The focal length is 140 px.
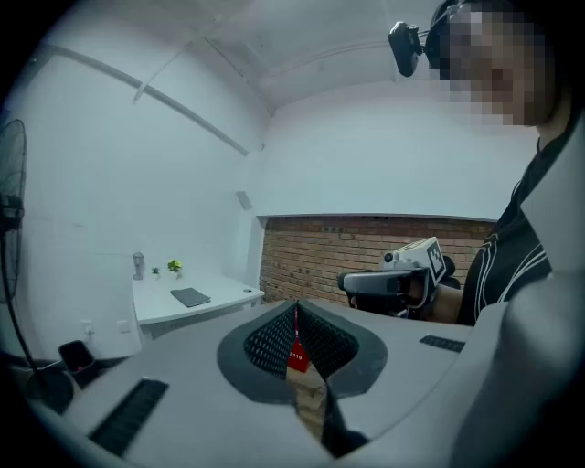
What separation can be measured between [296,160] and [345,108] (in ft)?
2.692

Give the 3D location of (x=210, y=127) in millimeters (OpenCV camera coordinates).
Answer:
(-781, -998, 1004)

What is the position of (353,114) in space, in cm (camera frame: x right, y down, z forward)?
(60.8, -119.6, 107.9)

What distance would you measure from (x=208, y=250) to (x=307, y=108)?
1987 millimetres

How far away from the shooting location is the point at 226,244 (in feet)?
4.334

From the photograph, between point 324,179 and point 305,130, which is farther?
point 305,130

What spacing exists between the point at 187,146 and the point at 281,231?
119.5 centimetres

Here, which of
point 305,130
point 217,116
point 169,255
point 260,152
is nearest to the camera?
point 169,255

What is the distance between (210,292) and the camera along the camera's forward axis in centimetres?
79.1

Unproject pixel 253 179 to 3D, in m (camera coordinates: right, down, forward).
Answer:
(-0.431, -0.580, 1.422)

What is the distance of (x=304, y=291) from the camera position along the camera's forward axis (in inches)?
48.30

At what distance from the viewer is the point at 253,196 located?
1.434m

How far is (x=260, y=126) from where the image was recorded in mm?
1530

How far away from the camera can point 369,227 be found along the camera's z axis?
1039 millimetres

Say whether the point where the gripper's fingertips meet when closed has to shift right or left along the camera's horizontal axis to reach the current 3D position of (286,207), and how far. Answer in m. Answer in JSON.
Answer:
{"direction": "left", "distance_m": 0.070}

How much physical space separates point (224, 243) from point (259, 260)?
0.430 meters

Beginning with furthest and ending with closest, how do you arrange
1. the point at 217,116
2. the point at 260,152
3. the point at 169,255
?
the point at 260,152 > the point at 217,116 > the point at 169,255

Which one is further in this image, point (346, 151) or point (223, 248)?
point (223, 248)

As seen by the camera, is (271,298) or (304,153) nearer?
(304,153)

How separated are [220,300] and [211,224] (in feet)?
2.439

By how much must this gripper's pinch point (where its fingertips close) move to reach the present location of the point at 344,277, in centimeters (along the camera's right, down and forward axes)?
(5.6, 0.3, 5.3)

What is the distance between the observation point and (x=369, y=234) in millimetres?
1031

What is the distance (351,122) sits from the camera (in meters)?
1.080

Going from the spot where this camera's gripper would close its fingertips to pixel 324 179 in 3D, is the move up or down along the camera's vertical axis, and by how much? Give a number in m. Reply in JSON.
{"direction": "up", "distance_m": 0.514}

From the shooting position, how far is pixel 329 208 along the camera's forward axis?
1.086 metres

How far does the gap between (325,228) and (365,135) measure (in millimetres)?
926

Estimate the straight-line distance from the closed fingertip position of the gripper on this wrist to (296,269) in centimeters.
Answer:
123.0
